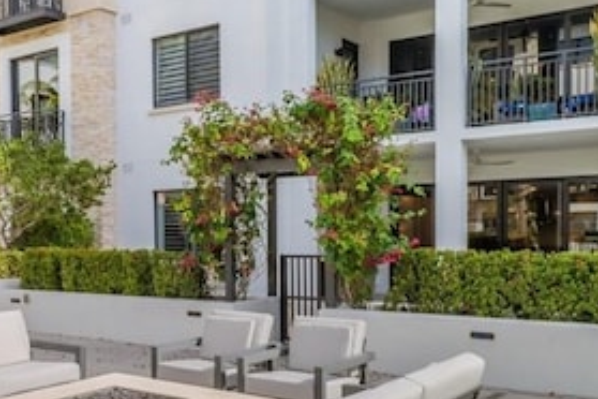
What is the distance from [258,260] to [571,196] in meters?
5.90

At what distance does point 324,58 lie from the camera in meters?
16.0

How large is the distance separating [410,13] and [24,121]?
9044 millimetres

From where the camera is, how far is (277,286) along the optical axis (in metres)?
13.1

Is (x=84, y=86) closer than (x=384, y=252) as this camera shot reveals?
No

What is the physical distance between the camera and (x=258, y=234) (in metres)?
12.1

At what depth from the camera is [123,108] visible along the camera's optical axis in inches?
663

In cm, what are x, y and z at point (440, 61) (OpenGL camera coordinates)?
(236, 235, -1422)

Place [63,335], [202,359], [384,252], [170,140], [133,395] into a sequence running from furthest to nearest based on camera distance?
[170,140], [63,335], [384,252], [202,359], [133,395]

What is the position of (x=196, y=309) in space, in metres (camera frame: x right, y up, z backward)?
(-1.63, -1.75, -11.97)

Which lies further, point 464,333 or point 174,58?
point 174,58

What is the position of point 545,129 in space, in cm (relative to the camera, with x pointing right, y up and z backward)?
(385, 106, -1333)

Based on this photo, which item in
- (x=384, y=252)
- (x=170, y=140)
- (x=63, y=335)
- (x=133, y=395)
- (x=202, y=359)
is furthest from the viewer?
(x=170, y=140)

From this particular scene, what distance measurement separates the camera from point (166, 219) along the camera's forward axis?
16.1 m

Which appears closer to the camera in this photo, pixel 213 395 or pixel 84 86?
pixel 213 395

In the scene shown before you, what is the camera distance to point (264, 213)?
41.2 feet

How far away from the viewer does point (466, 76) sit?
14.1 m

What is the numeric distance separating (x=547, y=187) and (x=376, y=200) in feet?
20.4

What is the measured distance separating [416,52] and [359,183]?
7.36m

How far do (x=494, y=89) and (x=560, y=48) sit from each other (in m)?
1.98

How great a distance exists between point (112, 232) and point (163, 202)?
1.41 m

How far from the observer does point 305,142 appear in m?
10.8

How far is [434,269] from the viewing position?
10.2m
